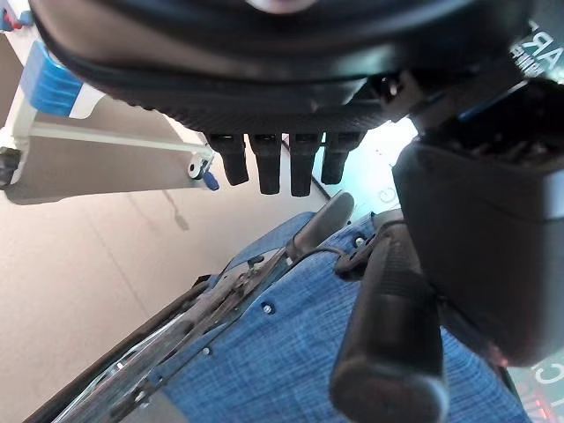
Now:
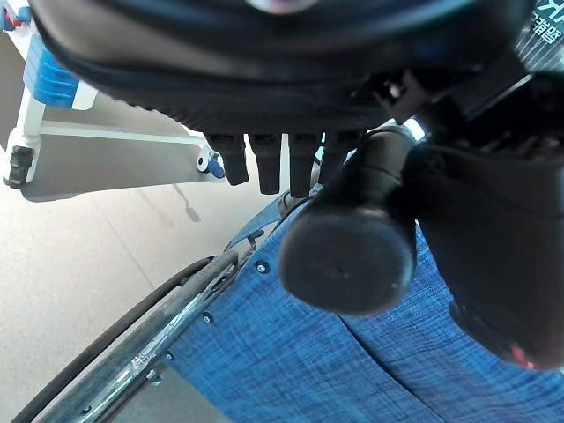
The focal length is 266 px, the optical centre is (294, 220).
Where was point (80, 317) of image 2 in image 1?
[62, 330]
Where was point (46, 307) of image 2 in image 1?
[26, 319]
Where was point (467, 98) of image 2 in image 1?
on the gripper
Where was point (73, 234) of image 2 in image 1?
[57, 240]
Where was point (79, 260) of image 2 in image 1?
[63, 268]
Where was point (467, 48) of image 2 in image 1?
on the gripper
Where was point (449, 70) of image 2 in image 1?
on the gripper
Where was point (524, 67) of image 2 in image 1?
on the gripper
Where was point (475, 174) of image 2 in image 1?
on the gripper
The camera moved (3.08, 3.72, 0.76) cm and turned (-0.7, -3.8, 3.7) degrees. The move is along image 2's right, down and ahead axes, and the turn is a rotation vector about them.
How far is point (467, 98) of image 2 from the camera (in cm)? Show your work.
Same point in image 1: it moves with the camera, so can't triangulate
Estimated depth: about 5.1 cm
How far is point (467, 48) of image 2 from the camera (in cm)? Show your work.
Same point in image 1: it moves with the camera, so can't triangulate
Estimated depth: about 4.6 cm
